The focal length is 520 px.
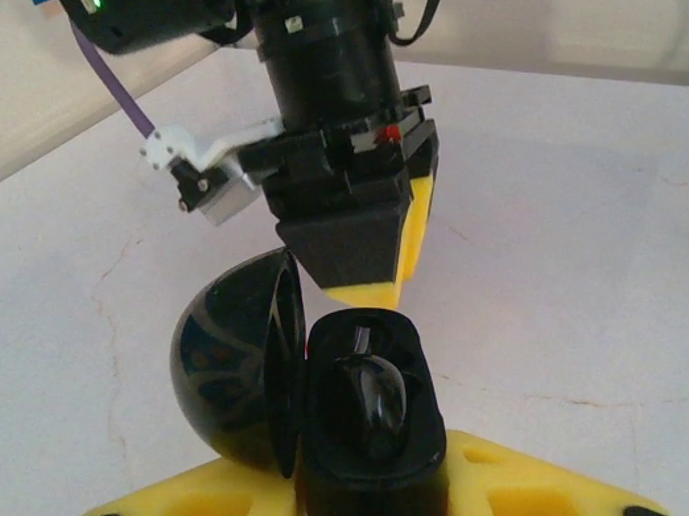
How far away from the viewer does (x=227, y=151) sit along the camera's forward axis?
0.25 metres

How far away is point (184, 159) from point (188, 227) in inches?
7.84

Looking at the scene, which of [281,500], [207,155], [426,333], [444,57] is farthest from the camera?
[444,57]

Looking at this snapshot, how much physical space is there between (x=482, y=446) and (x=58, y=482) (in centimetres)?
28.8

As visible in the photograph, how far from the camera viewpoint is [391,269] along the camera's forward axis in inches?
8.92

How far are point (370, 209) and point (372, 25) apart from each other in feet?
0.25

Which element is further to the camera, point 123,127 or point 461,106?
point 123,127

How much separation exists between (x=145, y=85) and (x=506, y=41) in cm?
48.8

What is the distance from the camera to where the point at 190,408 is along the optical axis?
0.07 meters

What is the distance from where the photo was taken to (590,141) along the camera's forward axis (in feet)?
1.55

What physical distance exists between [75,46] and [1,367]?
0.44 meters

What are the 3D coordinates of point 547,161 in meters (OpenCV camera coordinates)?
(0.182, -0.087, 0.458)

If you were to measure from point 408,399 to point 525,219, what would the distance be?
1.160ft

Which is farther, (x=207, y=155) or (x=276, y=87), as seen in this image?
(x=207, y=155)

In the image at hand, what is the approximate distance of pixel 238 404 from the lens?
2.51 inches

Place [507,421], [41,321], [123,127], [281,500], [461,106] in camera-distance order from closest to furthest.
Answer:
[281,500] < [507,421] < [41,321] < [461,106] < [123,127]

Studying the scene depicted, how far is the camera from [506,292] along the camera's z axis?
347 millimetres

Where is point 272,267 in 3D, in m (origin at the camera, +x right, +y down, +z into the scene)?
(-0.011, 0.001, 0.081)

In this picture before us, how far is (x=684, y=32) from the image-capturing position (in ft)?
1.82

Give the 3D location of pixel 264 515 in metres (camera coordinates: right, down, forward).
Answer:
(-0.010, 0.031, 0.063)

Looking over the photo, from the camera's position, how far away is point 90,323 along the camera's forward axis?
14.80 inches

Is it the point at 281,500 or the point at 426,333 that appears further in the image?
the point at 426,333

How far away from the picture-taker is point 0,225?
49.1 cm
